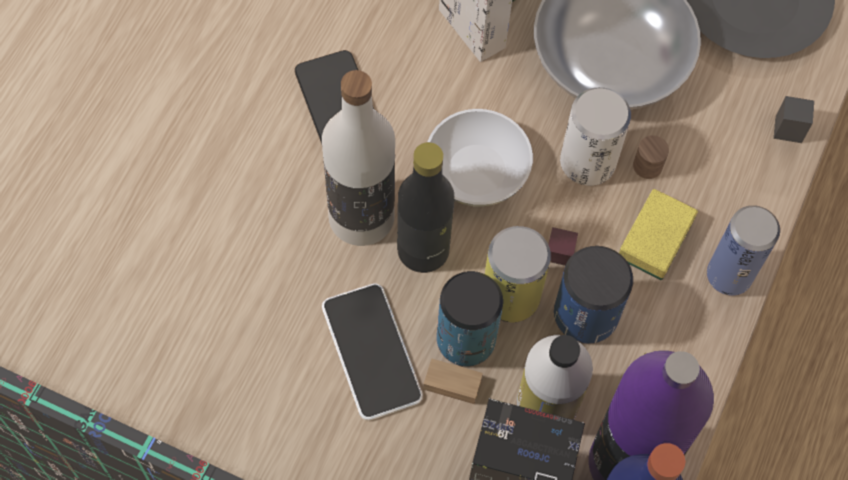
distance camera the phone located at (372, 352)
approximately 1.61 m
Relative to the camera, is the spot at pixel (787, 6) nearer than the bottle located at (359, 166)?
no
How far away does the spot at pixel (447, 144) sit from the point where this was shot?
approximately 1.71 m
